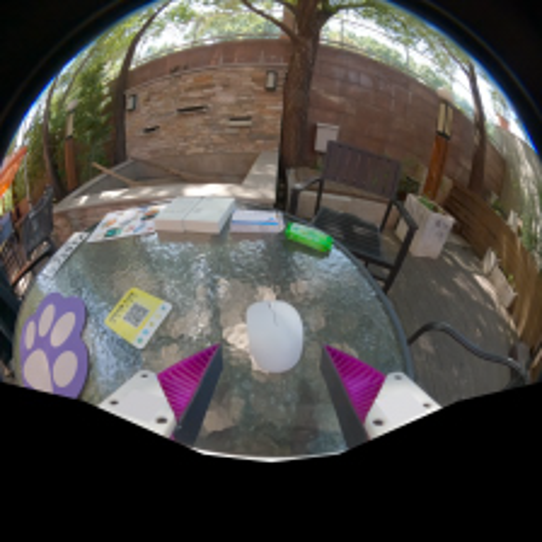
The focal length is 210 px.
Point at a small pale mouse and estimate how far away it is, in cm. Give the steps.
Pixel: (274, 327)
Opposite edges: (250, 336), (301, 336)
Size in the image = 301 - 250 = 51 px
Physical size ≈ 5.4 cm
Depth = focal length × physical size / size in the image = 210 × 5.4 / 51 = 22.2 cm
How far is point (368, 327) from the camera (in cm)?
26.6
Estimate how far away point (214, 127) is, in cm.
240.1
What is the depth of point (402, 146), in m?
2.469
